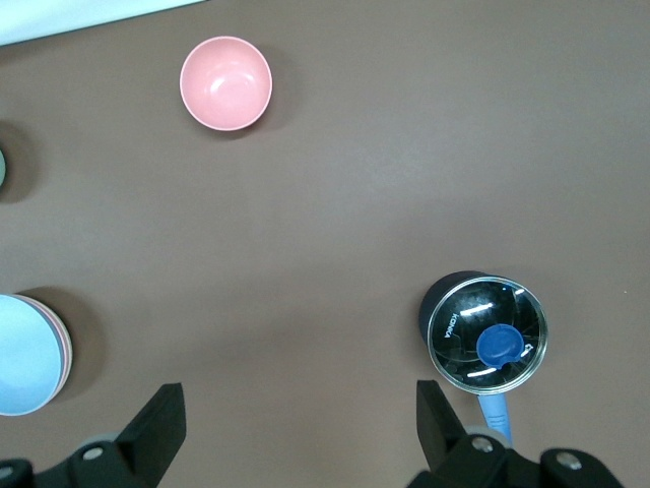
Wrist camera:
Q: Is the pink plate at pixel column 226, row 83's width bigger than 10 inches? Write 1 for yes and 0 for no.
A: 0
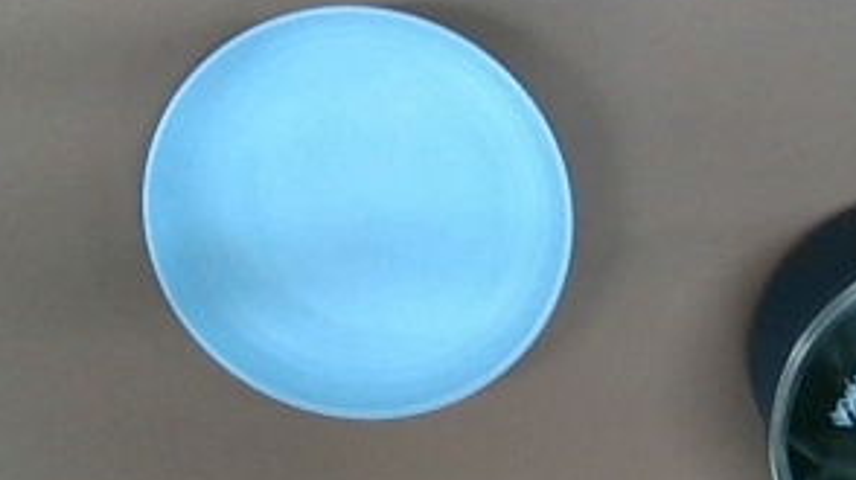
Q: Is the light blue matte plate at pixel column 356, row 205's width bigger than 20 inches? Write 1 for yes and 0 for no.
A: 0
